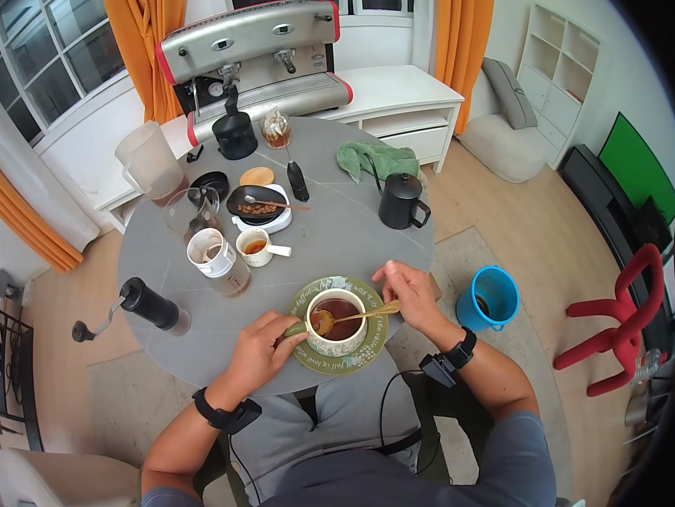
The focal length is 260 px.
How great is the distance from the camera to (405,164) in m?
0.592

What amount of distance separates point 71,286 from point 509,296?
2396 millimetres

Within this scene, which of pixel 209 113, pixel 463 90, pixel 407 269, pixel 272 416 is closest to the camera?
pixel 407 269

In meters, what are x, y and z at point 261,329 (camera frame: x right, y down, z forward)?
(-0.099, 0.101, 0.324)

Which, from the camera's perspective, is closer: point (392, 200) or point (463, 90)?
point (392, 200)

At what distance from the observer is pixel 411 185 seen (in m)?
0.479

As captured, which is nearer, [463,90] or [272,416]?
[272,416]

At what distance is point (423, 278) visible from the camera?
1.266ft

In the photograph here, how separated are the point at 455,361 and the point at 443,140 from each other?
128.4 centimetres

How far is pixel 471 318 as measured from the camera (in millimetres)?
1033

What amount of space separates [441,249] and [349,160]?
2.826 ft

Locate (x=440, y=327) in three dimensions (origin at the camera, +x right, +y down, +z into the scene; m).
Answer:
(0.158, 0.110, 0.361)

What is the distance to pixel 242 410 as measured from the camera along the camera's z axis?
1.053 feet

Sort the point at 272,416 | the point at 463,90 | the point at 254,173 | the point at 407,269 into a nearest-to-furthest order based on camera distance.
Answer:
the point at 407,269
the point at 272,416
the point at 254,173
the point at 463,90

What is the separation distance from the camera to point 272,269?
0.474 metres

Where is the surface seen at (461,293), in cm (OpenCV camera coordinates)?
(59.2, 18.3, 112.1)

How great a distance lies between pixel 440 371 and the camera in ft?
1.215

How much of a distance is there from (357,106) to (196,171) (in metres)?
0.675

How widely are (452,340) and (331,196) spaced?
38.6 centimetres

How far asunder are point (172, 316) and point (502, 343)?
1235 mm

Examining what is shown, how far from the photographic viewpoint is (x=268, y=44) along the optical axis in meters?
0.626

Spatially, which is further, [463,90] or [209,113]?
[463,90]

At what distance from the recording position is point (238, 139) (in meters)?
0.633
